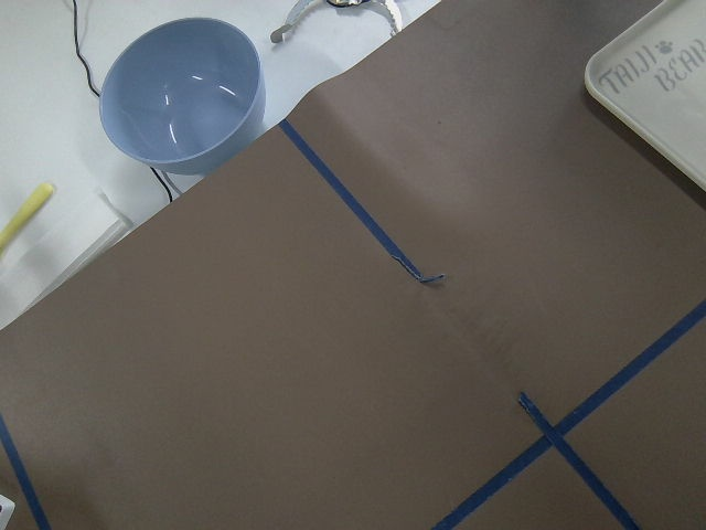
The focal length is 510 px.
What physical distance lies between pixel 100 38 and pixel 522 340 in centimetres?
73.2

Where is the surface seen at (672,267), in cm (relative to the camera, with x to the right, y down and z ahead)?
(27.5, 0.0, 44.1)

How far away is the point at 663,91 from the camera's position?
49.1 cm

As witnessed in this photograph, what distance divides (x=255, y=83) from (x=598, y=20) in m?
0.378

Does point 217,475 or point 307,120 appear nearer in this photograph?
point 217,475

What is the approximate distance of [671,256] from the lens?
0.444 m

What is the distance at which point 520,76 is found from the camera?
52.1 centimetres

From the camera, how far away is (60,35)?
2.538ft

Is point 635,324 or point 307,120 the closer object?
point 635,324

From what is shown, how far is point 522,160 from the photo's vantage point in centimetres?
49.3

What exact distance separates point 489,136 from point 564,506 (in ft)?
1.097

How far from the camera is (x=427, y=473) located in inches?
16.65

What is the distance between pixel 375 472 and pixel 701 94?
0.460m

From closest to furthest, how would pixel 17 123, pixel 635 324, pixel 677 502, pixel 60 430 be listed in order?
pixel 677 502 → pixel 635 324 → pixel 60 430 → pixel 17 123

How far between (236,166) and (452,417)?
33.0 centimetres

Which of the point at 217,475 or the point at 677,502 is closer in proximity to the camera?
the point at 677,502

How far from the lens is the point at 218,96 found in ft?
2.133

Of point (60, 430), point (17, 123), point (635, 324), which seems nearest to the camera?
point (635, 324)

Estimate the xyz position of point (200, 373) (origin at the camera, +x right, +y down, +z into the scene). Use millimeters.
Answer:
(-143, 99, 479)

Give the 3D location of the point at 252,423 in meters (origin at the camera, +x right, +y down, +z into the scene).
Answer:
(-0.091, 0.139, 0.458)

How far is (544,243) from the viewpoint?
0.465 m

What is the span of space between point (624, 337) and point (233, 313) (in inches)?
13.74

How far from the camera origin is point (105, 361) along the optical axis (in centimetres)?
49.8
